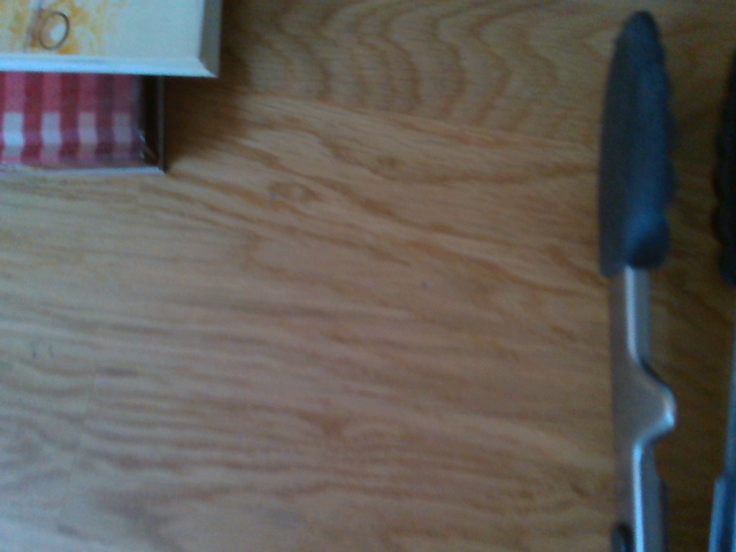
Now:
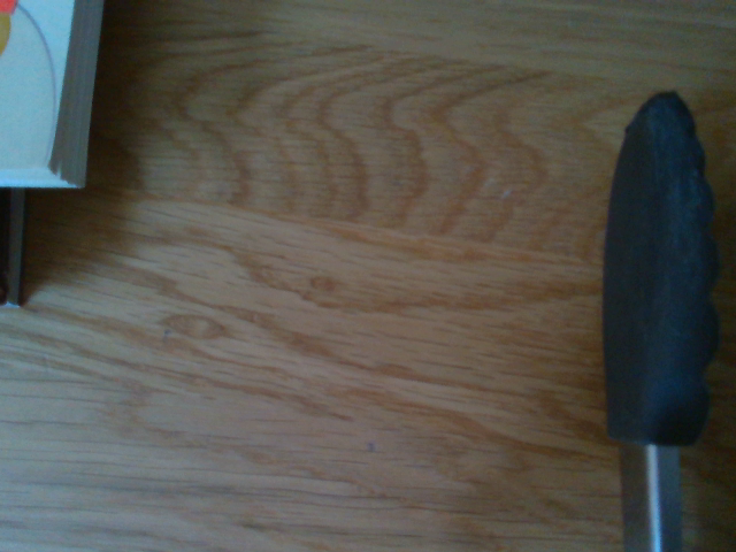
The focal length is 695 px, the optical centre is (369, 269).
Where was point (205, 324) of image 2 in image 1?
[300, 190]
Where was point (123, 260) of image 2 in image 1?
[239, 140]
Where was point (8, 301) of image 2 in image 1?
[157, 167]
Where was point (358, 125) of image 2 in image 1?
[414, 40]
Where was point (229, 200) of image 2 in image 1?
[315, 97]
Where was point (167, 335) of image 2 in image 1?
[273, 197]
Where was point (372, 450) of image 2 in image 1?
[424, 284]
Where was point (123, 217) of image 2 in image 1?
[235, 109]
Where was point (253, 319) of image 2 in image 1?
[336, 188]
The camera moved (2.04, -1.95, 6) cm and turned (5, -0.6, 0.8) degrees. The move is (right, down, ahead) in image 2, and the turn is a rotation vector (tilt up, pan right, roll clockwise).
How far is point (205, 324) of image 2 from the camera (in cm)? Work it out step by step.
Same point in image 1: (300, 190)
Lens distortion: small
With the camera's turn undone = (300, 190) rotated by (-5, 0.6, -0.8) degrees = (307, 252)
Parallax in x = 307 − 205 = 102 px
Pixels from centre = 307 − 369 = -62 px
Depth = (focal length × move right − pixels from centre × move ahead) ÷ parallax = (695 × 2.04 − (-62) × 6) ÷ 102 = (1417.8 − (-372)) ÷ 102 = 1789.8 ÷ 102 = 17.5 cm
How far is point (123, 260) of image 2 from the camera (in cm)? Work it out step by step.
Same point in image 1: (239, 140)
Lens distortion: small
With the camera's turn undone = (239, 140) rotated by (-5, 0.6, -0.8) degrees = (247, 204)
Parallax in x = 247 − 123 = 124 px
Pixels from centre = 247 − 369 = -122 px
Depth = (focal length × move right − pixels from centre × move ahead) ÷ parallax = (695 × 2.04 − (-122) × 6) ÷ 124 = (1417.8 − (-732)) ÷ 124 = 2149.8 ÷ 124 = 17.3 cm
